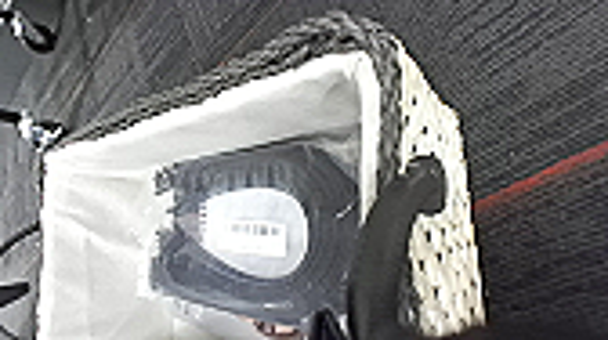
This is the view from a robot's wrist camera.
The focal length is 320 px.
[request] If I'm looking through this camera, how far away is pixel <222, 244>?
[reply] 30.2 cm
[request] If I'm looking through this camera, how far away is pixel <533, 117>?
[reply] 23.3 cm
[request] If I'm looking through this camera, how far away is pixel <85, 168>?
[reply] 33.5 cm
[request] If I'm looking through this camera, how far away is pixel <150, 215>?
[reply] 36.4 cm
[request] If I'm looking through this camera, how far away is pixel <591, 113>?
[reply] 21.4 cm
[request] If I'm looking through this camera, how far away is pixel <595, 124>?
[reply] 21.3 cm
